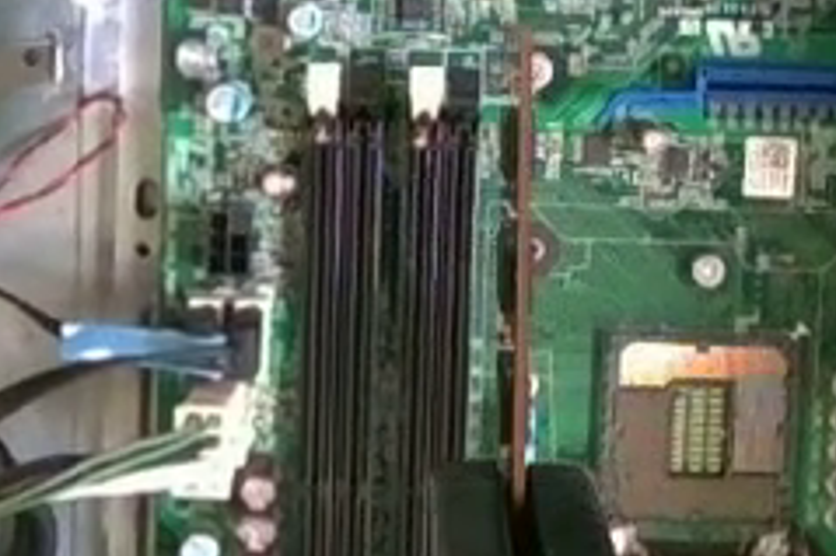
For the processor socket, the width is 4.2 cm.
The depth of the processor socket is 30.6 cm.
